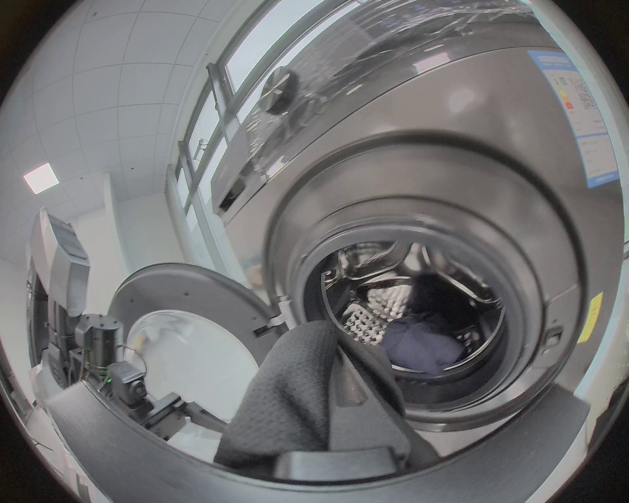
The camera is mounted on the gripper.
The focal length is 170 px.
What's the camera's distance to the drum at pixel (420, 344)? About 287 mm.
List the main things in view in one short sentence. There is a grey front-loading washing machine with its door open, dark fabric inside it, black textured fabric at the gripper, robotic equipment, windows and a ceiling light.
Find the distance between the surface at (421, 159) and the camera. About 108 mm.
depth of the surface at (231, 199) About 286 mm.
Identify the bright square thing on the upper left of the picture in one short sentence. It is a lit ceiling light panel.
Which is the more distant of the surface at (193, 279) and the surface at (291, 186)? The surface at (193, 279).
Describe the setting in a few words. a bright indoor room with white walls
